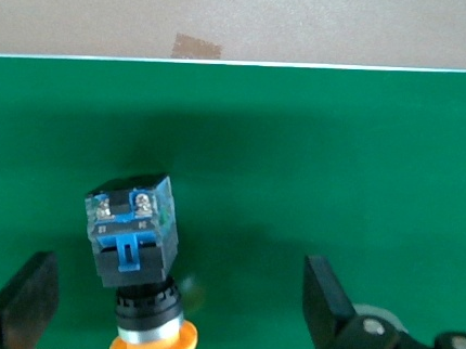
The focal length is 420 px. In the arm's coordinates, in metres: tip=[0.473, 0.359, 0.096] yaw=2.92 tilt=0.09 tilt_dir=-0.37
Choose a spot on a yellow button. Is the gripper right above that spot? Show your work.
Yellow button: pixel (133, 262)
Spot straight below the gripper: (195, 231)
Error right in the image ≈ -0.019 m
Error up in the image ≈ 0.004 m
Image right, in the arm's axes = (cos(yaw), sin(yaw)) = (cos(2.92), sin(2.92)) = (-0.976, 0.220)
Image up, in the arm's axes = (-sin(yaw), cos(yaw)) = (-0.220, -0.976)
Move = error right × image right + error up × image up = -0.019 × (-0.976, 0.220) + 0.004 × (-0.220, -0.976) = (0.018, -0.008) m
New position = tip + move = (0.473, 0.359) + (0.018, -0.008) = (0.491, 0.351) m
Distance to move = √(0.018² + (-0.008)²) = 0.01970 m
Lined up (within 0.02 m)? 0.01970 < 0.02, so yes
